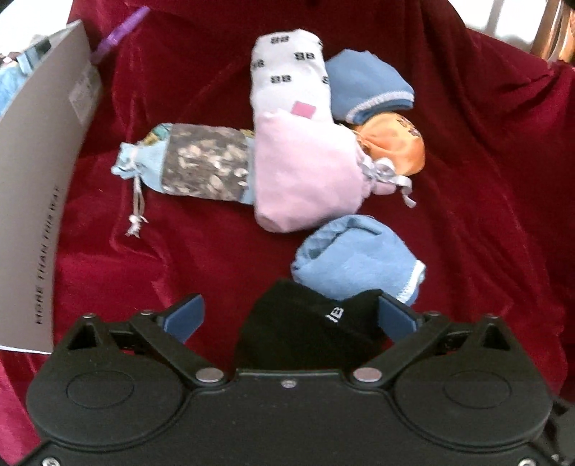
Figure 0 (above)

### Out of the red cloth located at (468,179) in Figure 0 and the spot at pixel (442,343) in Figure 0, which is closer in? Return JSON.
{"estimate": "spot at pixel (442,343) in Figure 0"}

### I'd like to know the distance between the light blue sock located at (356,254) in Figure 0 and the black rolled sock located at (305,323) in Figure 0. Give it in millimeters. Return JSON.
{"estimate_mm": 51}

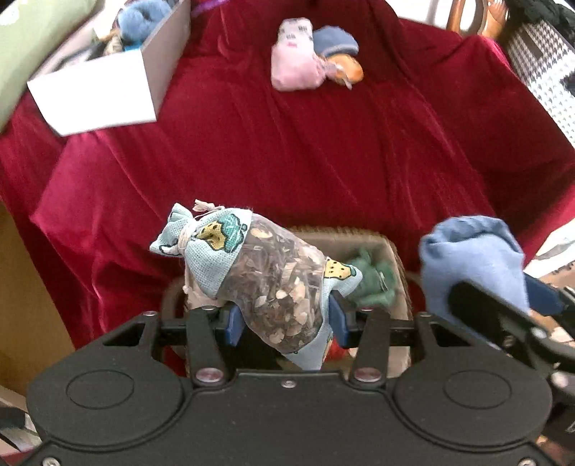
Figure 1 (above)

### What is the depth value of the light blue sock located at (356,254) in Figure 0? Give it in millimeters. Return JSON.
{"estimate_mm": 152}

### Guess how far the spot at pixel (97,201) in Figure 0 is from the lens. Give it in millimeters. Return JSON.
{"estimate_mm": 185}

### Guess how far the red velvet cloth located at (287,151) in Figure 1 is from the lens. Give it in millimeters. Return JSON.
{"estimate_mm": 349}

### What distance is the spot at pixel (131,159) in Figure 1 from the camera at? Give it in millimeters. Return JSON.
{"estimate_mm": 298}

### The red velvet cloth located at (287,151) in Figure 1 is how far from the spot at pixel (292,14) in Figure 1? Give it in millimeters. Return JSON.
{"estimate_mm": 354}

